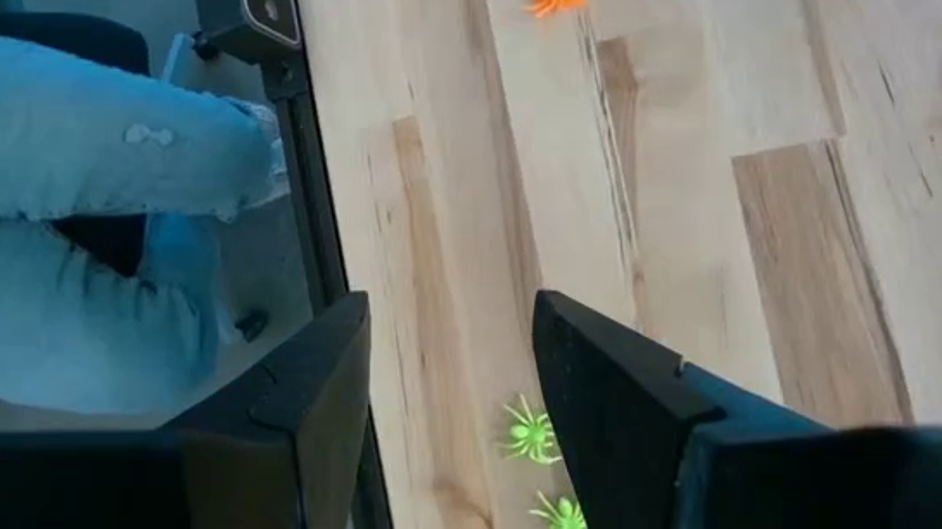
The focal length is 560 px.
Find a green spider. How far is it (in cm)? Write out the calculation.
Pixel: (531, 431)
Opposite edges: (519, 397), (536, 460)
Apparent span = sqrt((536 - 519)**2 + (460 - 397)**2) = 65 px
Real span ~ 3.0 cm
Distance = focal length * real span / apparent span = 560 * 3.0 / 65 = 25.8 cm
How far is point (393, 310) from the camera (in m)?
0.280
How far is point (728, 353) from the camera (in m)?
0.240
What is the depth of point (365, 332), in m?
0.093
